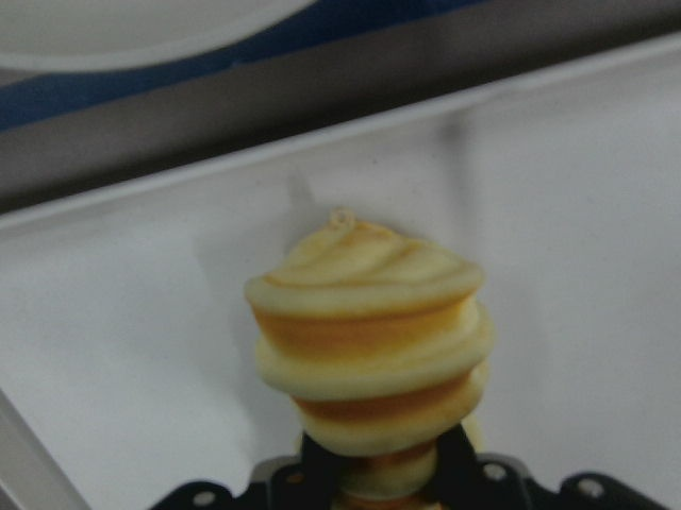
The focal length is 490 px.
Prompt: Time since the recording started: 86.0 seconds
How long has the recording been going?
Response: It has been going for 86.0 seconds.

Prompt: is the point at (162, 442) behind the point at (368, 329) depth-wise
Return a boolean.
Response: true

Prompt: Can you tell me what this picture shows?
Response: A black gripper at the bottom edge is by a swirled cream and orange-brown object, over a white surface with a raised edge.

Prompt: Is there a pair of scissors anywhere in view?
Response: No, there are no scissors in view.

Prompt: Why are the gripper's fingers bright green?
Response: They're not green; they're black.

